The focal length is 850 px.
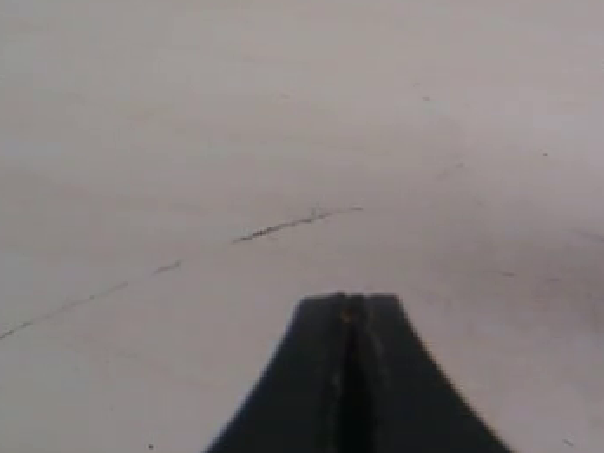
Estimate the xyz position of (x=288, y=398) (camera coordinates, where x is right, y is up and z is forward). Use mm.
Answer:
(-1, -17, 90)

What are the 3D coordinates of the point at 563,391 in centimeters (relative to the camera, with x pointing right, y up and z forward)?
(10.2, -6.4, 34.1)

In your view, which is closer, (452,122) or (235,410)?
(235,410)

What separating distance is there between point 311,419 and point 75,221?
301 mm

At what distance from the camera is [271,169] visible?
1.360 ft

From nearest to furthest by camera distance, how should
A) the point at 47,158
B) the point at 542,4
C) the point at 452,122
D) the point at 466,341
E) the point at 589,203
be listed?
1. the point at 466,341
2. the point at 47,158
3. the point at 589,203
4. the point at 452,122
5. the point at 542,4

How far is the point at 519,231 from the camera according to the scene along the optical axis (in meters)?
0.406

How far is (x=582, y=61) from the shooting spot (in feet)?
1.765

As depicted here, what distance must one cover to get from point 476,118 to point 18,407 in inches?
11.14

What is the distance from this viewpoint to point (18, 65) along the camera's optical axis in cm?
44.8

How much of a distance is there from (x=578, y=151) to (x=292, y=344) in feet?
1.300

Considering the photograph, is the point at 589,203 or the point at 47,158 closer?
the point at 47,158

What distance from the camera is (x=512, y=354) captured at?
13.80 inches

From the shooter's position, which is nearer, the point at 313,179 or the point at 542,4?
the point at 313,179

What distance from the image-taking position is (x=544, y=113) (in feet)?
1.596

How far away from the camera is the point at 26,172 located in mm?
388

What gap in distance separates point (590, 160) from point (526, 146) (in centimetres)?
3.5

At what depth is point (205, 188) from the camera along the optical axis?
0.397 m

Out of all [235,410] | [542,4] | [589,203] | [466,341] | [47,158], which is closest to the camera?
[235,410]

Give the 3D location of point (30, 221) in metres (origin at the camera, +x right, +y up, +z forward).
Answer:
(-0.114, 0.003, 0.367)

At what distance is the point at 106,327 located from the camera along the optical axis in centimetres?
33.3

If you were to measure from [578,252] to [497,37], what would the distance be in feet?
0.653
